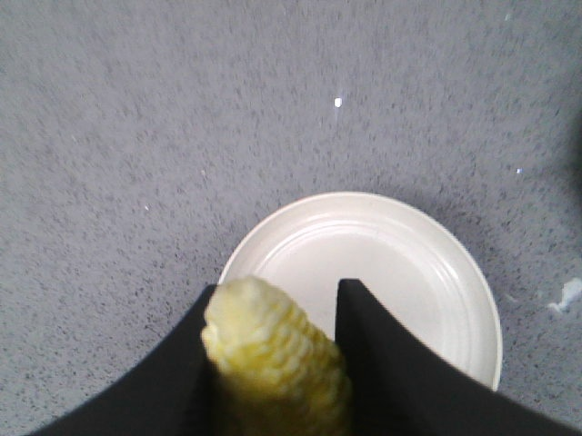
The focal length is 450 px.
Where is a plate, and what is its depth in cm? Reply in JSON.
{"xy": [326, 238], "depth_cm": 34.9}
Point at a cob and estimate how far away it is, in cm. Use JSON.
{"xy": [284, 385], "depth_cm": 8.6}
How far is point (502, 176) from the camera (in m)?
0.37
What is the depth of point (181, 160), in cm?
40.4
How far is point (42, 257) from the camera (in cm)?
38.6
